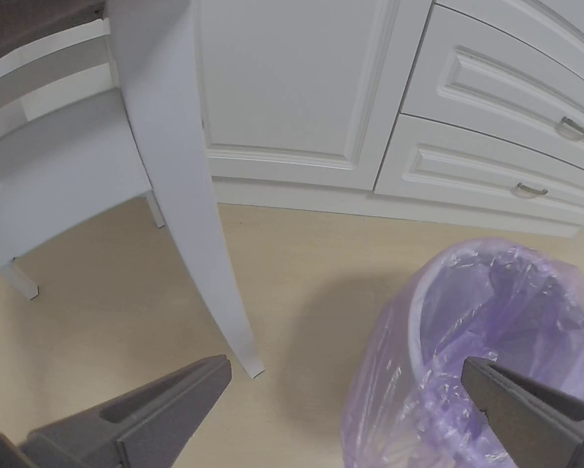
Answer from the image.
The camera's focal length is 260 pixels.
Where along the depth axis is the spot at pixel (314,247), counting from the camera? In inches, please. 20.7 inches
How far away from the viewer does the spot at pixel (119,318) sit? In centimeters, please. 40.8 centimeters
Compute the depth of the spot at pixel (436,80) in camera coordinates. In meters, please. 0.329 meters
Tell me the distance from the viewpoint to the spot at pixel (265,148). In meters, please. 0.473 meters
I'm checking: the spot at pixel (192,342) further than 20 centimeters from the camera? yep
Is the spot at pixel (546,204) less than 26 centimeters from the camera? nope
